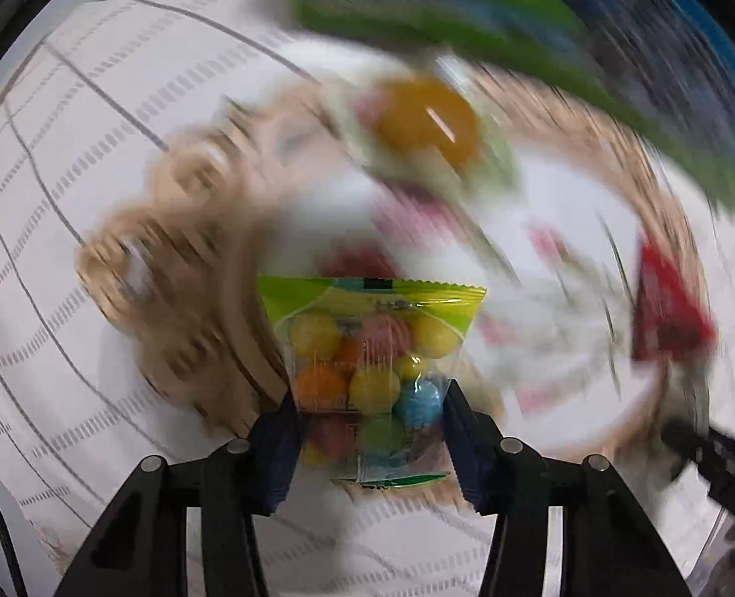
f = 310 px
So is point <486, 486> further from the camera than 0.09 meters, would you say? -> No
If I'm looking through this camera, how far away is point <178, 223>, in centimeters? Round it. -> 9 centimeters
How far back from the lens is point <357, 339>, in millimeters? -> 81 millimeters
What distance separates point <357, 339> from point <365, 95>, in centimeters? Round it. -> 9 centimeters
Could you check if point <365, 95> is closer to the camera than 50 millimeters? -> No
